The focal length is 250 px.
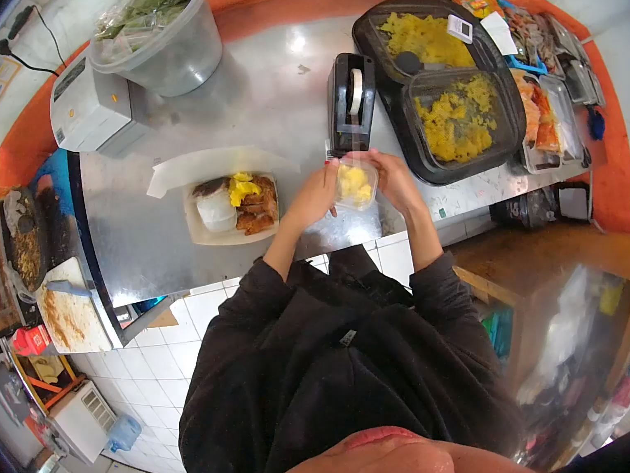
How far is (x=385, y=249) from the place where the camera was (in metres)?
1.389

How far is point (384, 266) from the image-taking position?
141.2 centimetres

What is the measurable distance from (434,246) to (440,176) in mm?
187

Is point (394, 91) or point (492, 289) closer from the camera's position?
point (394, 91)

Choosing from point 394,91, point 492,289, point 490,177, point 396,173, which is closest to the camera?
point 396,173

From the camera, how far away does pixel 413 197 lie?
36.8 centimetres

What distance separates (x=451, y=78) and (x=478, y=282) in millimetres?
775

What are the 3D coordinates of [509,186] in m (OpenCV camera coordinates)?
(0.507, -0.130, 0.511)

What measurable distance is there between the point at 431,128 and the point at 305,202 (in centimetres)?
32.8

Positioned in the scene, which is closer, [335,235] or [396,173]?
[396,173]

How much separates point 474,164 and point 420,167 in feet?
0.416

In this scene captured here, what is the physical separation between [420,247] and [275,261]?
0.231 m

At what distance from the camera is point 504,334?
40.60 inches

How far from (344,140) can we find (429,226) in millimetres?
203

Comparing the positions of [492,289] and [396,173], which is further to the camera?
[492,289]

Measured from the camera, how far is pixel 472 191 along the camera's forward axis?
1.693 ft

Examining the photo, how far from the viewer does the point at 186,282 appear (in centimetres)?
51.9

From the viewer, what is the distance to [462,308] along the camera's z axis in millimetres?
351

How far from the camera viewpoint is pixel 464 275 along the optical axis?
948 mm

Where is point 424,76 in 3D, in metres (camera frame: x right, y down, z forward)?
(0.234, -0.347, 0.435)

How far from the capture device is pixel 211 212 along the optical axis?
1.468 feet

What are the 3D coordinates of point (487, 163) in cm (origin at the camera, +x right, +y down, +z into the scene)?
(38.3, -16.4, 45.6)

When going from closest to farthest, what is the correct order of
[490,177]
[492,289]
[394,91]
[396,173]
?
[396,173] → [394,91] → [490,177] → [492,289]
